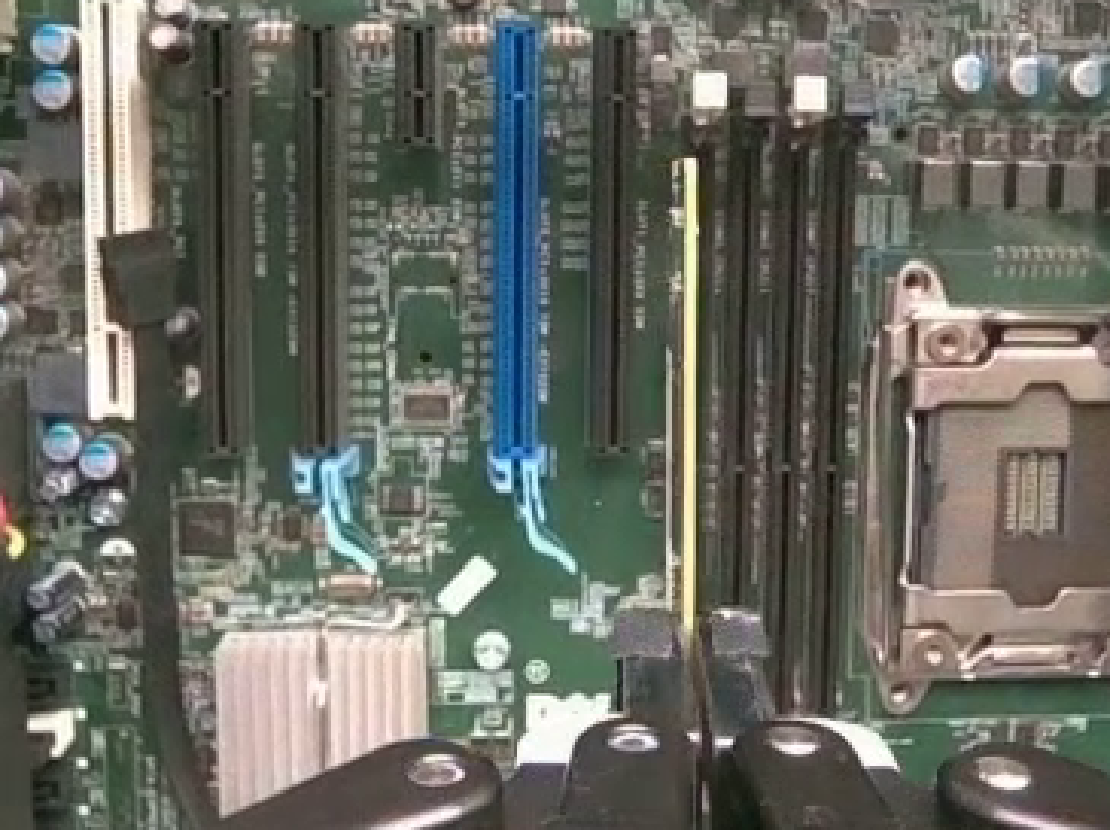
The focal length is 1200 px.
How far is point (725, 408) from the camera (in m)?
0.26
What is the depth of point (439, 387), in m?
0.26
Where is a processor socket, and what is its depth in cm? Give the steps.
Position in the image: (1023, 481)
Edges: (1029, 675), (1033, 310)
Size in the image = sqrt((1033 - 1029)^2 + (675 - 310)^2) = 365 px
Physical size ≈ 8.3 cm
Distance = focal length * physical size / size in the image = 1200 * 8.3 / 365 = 27.3 cm
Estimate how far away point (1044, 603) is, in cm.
26.9
